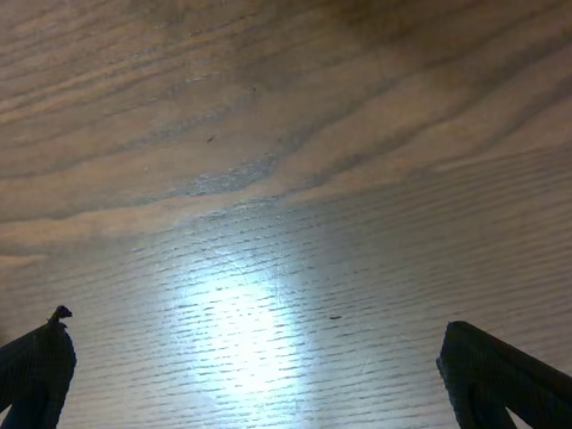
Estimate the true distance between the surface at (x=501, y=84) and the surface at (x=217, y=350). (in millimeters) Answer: 199
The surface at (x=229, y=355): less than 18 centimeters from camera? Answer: no
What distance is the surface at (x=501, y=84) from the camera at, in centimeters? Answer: 18.0
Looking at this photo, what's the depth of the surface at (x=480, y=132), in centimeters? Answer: 18.6
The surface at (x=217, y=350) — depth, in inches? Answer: 8.8
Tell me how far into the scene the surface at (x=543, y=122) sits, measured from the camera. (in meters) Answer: 0.184
